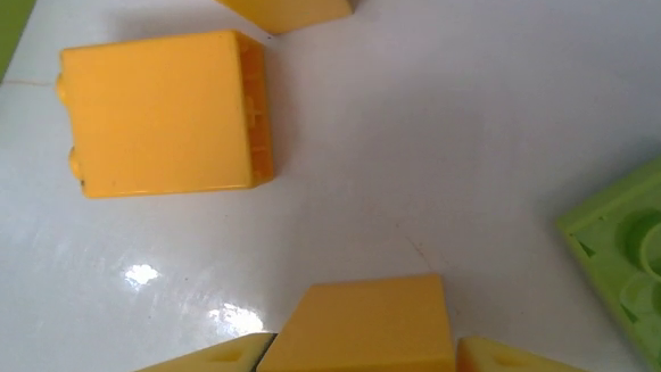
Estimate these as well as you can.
Is the orange-yellow lego at x=167, y=112 more than 2 centimeters in width? Yes.
If I'm looking through this camera, how far away is the green lego at x=649, y=239 in cm? 8.7 centimeters.
